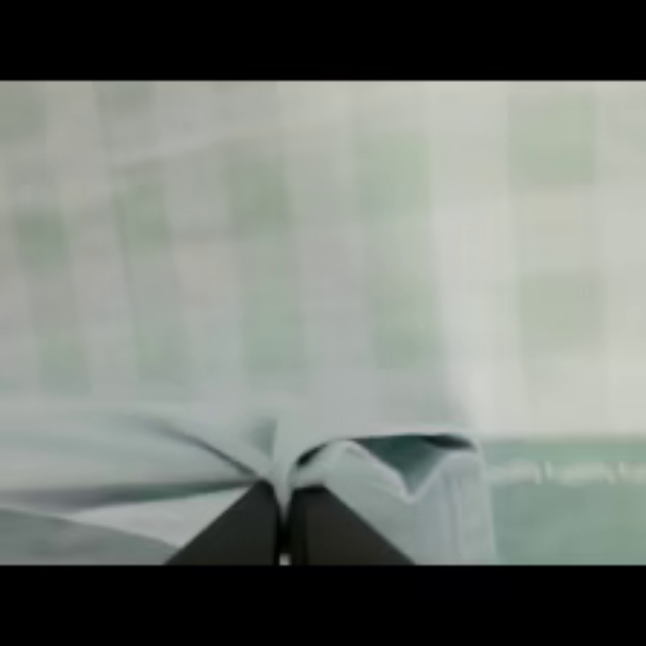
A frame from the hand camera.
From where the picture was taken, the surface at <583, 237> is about 32.5cm away.
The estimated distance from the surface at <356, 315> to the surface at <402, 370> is 4.0cm.
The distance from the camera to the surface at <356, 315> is 37.2cm.
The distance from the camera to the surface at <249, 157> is 37.7cm.
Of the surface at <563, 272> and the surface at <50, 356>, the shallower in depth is the surface at <563, 272>.
